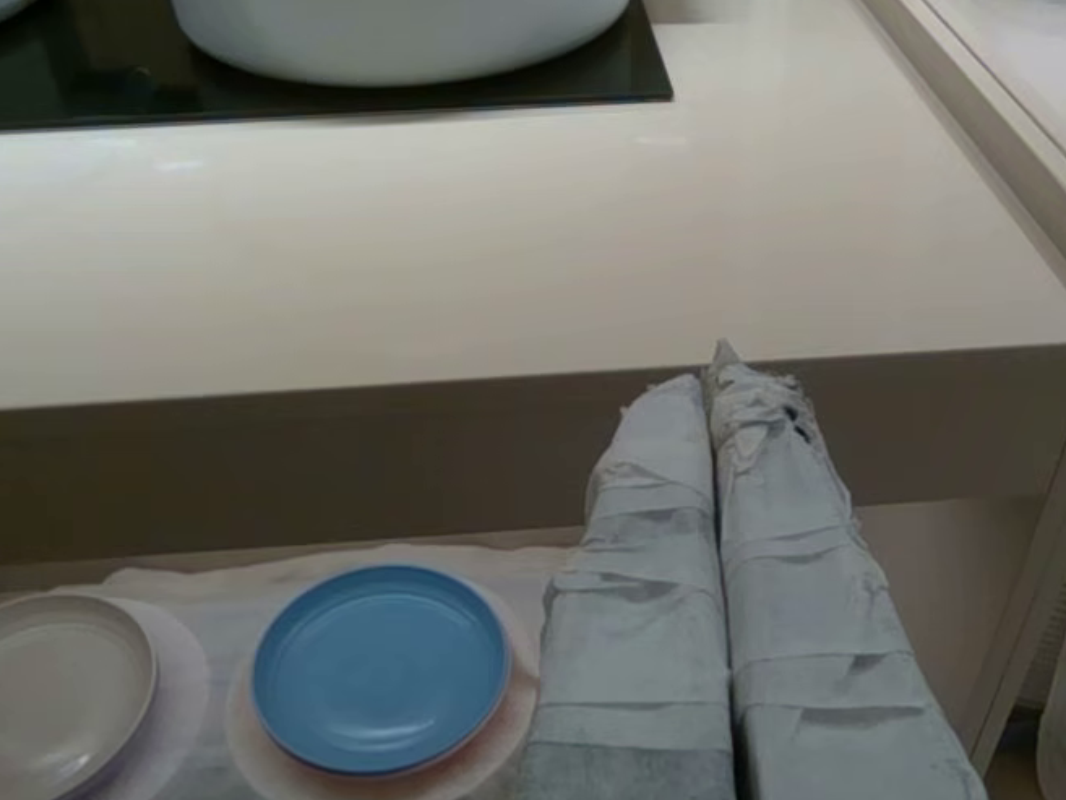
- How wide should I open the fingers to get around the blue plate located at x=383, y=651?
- 18.6cm
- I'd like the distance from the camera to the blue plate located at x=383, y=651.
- 80.5cm
